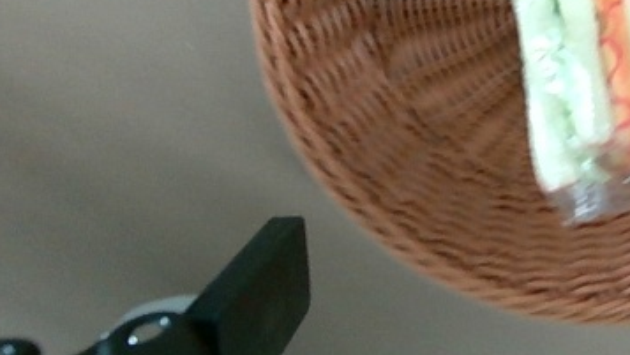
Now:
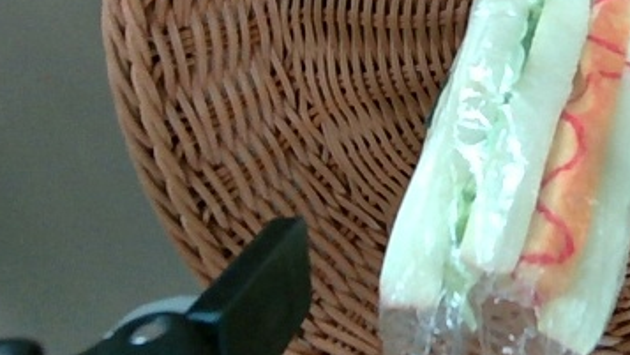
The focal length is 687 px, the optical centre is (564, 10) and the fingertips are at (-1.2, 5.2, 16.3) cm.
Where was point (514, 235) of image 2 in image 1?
[604, 119]
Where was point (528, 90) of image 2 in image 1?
[571, 36]
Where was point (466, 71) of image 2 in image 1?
[530, 43]
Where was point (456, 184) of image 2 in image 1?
[555, 109]
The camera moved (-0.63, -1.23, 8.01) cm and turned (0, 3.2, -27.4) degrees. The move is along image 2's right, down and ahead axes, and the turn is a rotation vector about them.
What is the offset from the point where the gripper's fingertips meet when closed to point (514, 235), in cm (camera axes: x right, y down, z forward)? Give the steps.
In image 1: (604, 119)
Lens distortion: small
With the camera's turn undone = (604, 119) rotated by (0, -3.2, 27.4) degrees = (512, 116)
Disparity in y = 116 - 235 = -119 px
Pixels from centre = 116 - 10 = 106 px
Depth = (focal length × move down - pixels from centre × move ahead) / disparity = (687 × (-1.23) - 106 × 8.01) / (-119) = (-845.01 - 849.06) / (-119) = -1694.07 / (-119) = 14.2 cm
Right of the camera = (x - centre x) × depth / focal length = (514 - 564) × 14.2 / 687 = -1.0 cm
Down from the camera = (y - centre y) × depth / focal length = (235 - 10) × 14.2 / 687 = 4.7 cm
From the fingertips = (right, down, depth) - fingertips = (-1.0, 4.7, 14.2) - (-1.2, 5.2, 16.3) = (0.2, -0.5, -2.1) cm
If I closed now, would that point be between the fingertips? yes
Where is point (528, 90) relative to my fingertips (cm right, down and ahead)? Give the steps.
In image 1: (571, 36)
Lens distortion: small
With the camera's turn undone = (571, 36) rotated by (0, -3.2, 27.4) degrees = (521, 27)
Disparity in y = 27 - 90 = -63 px
Pixels from centre = 27 - 10 = 17 px
Depth = (focal length × move down - pixels from centre × move ahead) / disparity = (687 × (-1.23) - 17 × 8.01) / (-63) = (-845.01 - 136.17) / (-63) = -981.18 / (-63) = 15.6 cm
Right of the camera = (x - centre x) × depth / focal length = (528 - 564) × 15.6 / 687 = -0.8 cm
Down from the camera = (y - centre y) × depth / focal length = (90 - 10) × 15.6 / 687 = 1.8 cm
From the fingertips = (right, down, depth) - fingertips = (-0.8, 1.8, 15.6) - (-1.2, 5.2, 16.3) = (0.4, -3.4, -0.7) cm
If I closed now, would that point be between the fingertips? no
